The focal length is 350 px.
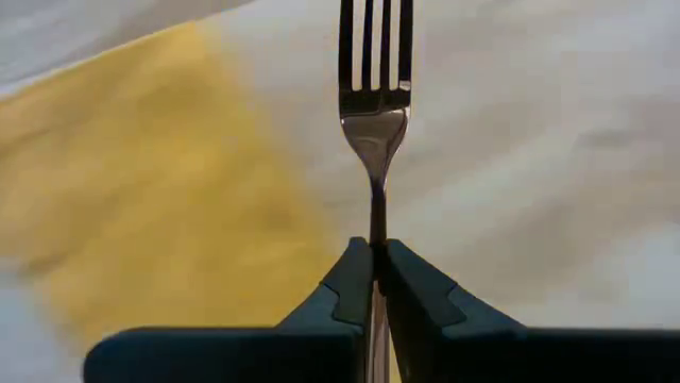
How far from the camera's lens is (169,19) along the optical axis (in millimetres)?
178

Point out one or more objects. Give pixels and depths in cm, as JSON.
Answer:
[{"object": "fork", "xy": [374, 101], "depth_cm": 11.2}]

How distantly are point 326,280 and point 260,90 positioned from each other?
0.145 metres

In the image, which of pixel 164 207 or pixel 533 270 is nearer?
pixel 164 207

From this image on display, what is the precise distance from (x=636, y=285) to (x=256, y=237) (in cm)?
29.4

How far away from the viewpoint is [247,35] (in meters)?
0.189

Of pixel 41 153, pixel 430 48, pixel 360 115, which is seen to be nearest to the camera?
pixel 360 115

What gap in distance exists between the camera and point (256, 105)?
7.52 inches

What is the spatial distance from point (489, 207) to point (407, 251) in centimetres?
15.9

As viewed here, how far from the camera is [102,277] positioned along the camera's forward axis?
0.172m

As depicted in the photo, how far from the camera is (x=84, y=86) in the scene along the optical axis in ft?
0.548

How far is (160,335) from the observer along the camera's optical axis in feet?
0.110

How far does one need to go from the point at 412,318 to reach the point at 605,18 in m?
0.309

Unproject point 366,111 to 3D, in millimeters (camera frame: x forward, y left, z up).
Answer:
(111, -8, 27)

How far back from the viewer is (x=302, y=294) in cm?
19.7

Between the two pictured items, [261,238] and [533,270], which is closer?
[261,238]

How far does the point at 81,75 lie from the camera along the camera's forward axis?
0.167m

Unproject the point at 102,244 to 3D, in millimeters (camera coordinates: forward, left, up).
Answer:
(172, 121, -25)
